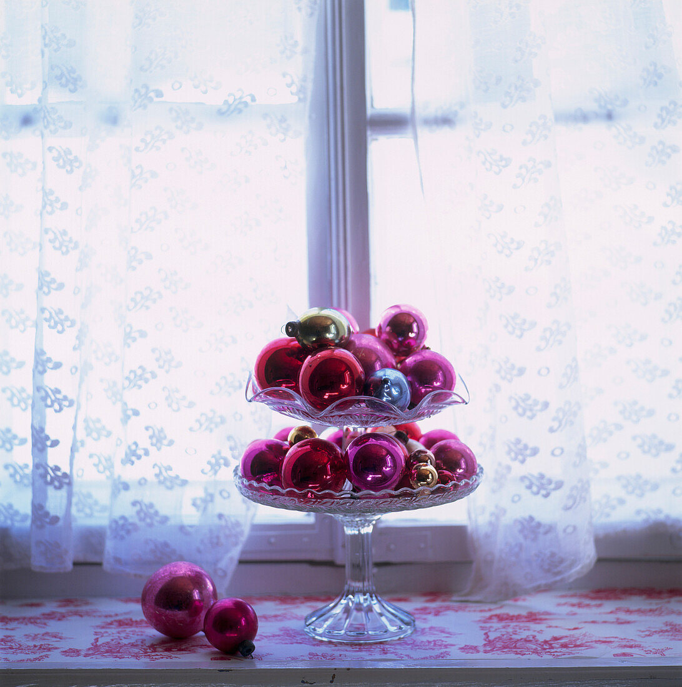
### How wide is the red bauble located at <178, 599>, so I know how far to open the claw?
6.8 cm

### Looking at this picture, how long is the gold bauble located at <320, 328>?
6.3 cm

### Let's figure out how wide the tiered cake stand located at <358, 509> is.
23.5 cm

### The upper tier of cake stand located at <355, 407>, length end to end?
20.7 cm

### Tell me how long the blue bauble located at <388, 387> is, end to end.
4.3 cm

